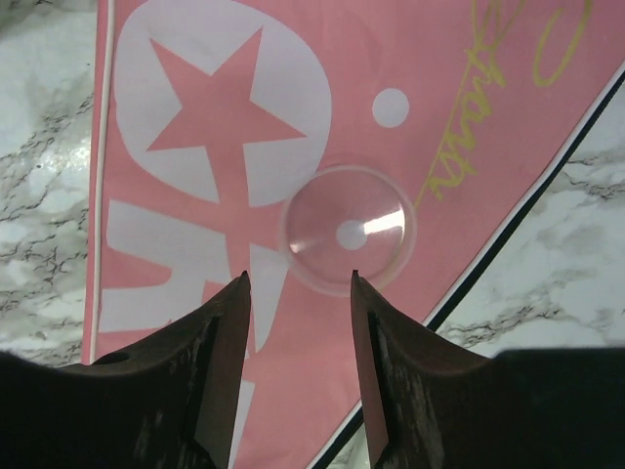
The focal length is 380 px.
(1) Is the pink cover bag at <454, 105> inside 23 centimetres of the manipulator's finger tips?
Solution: yes
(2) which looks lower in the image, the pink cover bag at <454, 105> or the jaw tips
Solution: the jaw tips
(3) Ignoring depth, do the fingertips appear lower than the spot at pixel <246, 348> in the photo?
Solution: no
